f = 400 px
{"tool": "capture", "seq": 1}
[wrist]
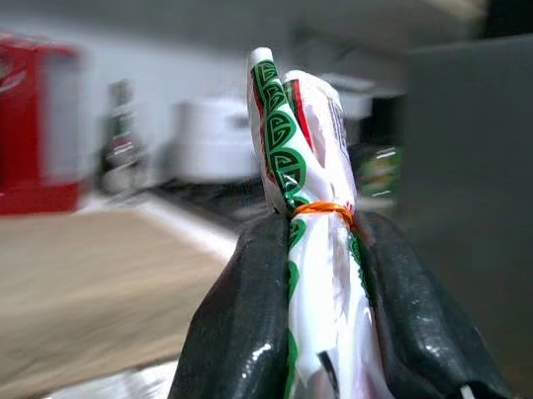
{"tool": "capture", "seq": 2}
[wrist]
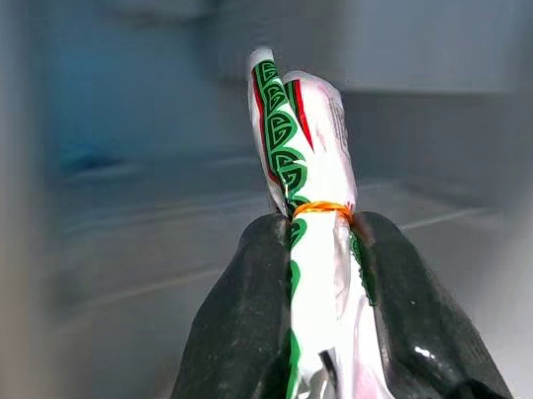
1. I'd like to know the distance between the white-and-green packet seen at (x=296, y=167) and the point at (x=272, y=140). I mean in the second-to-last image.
0.4 inches
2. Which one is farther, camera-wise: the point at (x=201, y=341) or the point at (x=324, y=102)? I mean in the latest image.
the point at (x=324, y=102)
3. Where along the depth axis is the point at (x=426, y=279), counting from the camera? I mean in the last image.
2.6 inches
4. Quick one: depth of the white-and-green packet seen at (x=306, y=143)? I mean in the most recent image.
3.7 inches
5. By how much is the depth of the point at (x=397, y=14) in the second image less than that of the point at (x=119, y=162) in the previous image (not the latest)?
22.8 inches
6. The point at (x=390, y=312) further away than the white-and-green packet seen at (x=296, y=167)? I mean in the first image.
no
